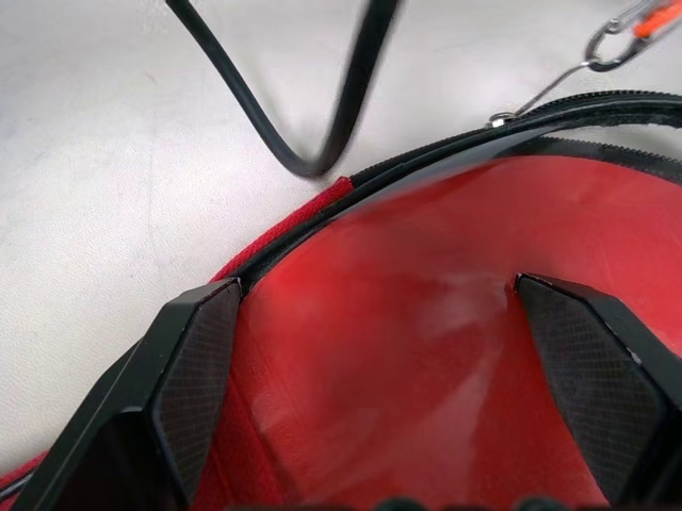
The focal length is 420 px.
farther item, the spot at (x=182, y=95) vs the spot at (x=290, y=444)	the spot at (x=182, y=95)
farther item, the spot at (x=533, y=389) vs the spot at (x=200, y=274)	the spot at (x=200, y=274)
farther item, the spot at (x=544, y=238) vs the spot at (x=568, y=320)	the spot at (x=544, y=238)
